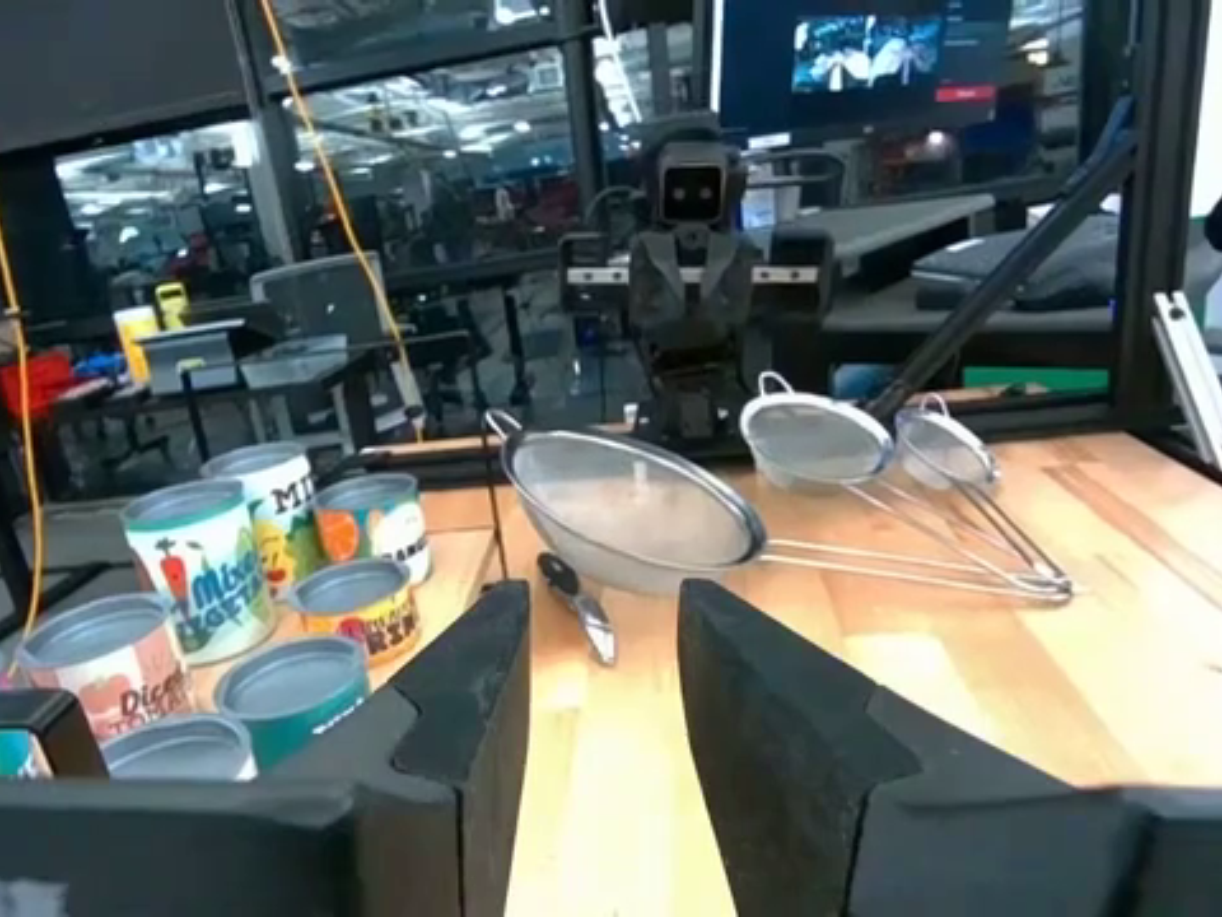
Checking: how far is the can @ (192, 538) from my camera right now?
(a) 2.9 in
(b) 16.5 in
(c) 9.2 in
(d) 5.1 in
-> b
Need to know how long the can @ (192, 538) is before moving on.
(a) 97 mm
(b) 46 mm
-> a
